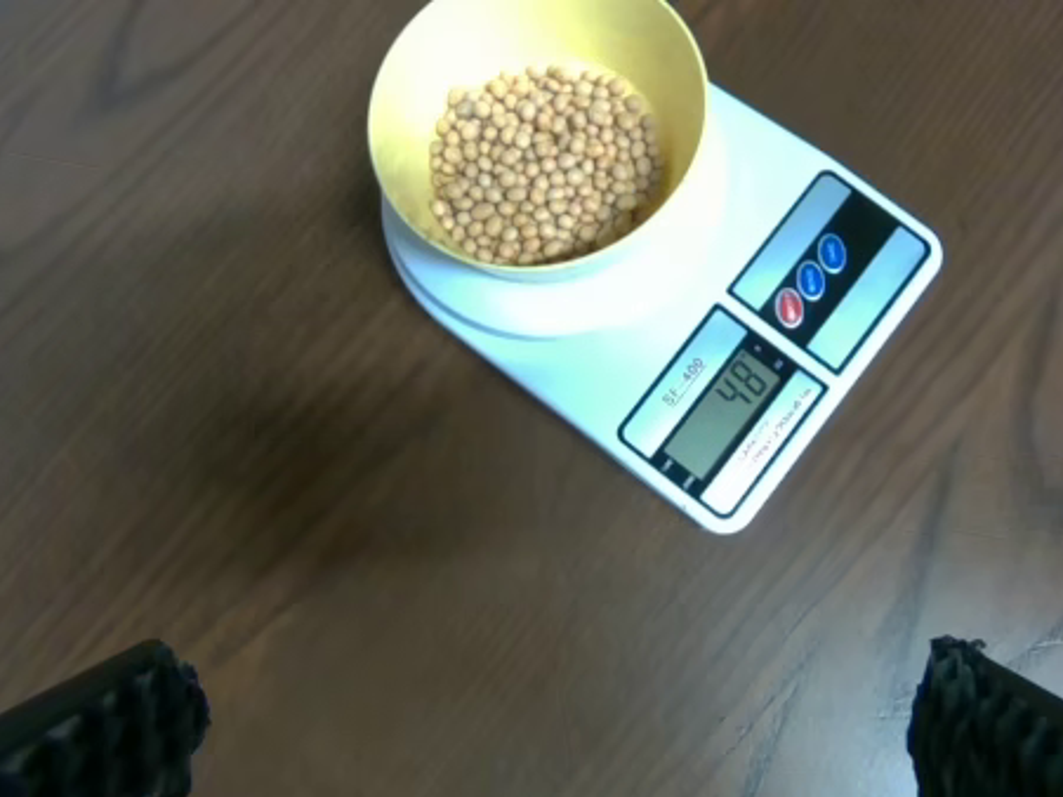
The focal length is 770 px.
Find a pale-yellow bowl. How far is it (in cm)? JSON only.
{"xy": [470, 38], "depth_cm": 29.1}
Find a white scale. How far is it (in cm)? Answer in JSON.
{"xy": [694, 361], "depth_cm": 30.3}
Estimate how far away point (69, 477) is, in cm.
34.4
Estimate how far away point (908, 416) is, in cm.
30.9
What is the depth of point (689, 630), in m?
0.30
